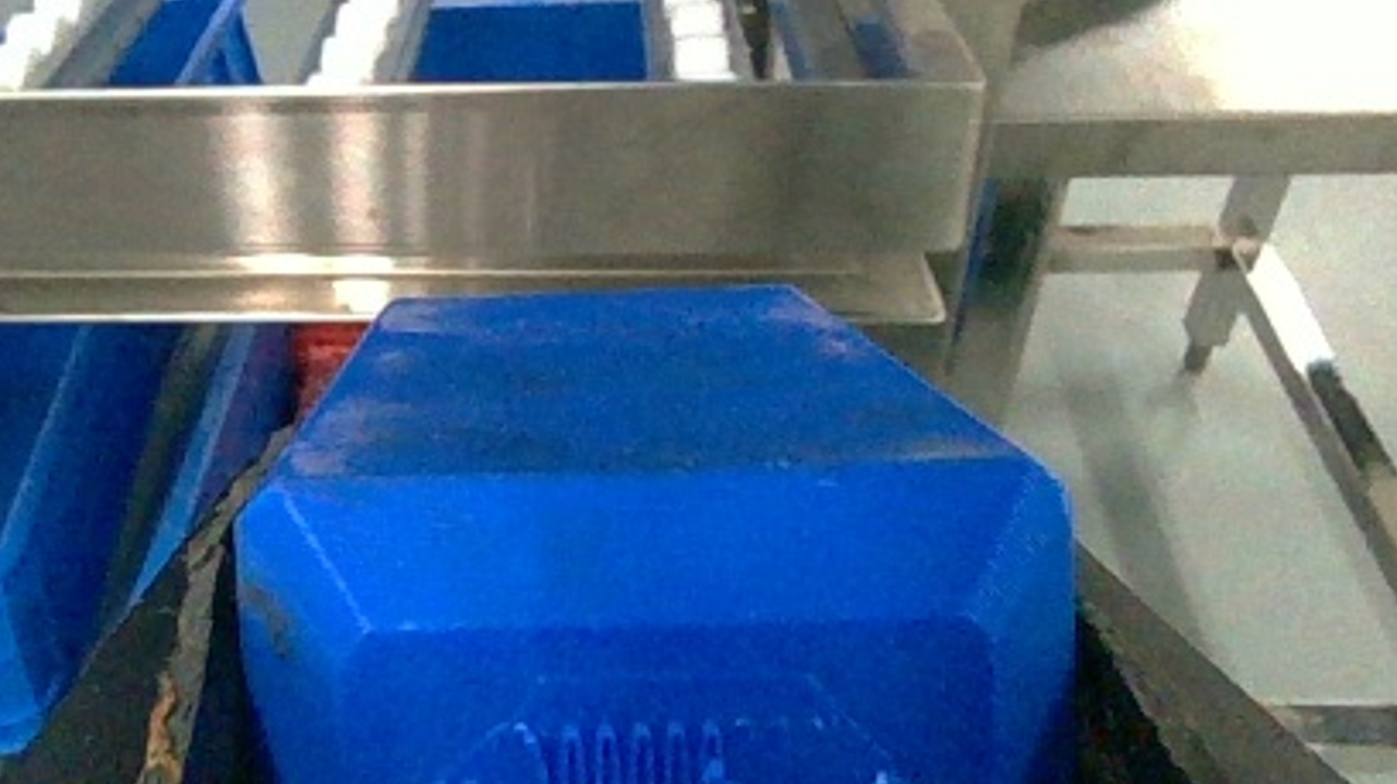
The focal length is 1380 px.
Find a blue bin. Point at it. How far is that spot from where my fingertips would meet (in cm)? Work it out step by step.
Where the fingertips would meet: at (621, 517), depth ~ 10.0 cm
Blue bin: at (659, 621), depth ~ 6.7 cm
Ahead = object depth - fingertip depth = 6.7 - 10.0 = -3.3 cm
Right of the fingertips ~ -0.1 cm
Down from the fingertips ~ -0.2 cm
Distance = sqrt(ahead**2 + right**2 + down**2) = sqrt((-3.3)**2 + (-0.1)**2 + (-0.2)**2) = 3.3 cm
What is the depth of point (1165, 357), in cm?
166.4
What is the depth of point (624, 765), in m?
0.068
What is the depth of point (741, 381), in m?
0.087
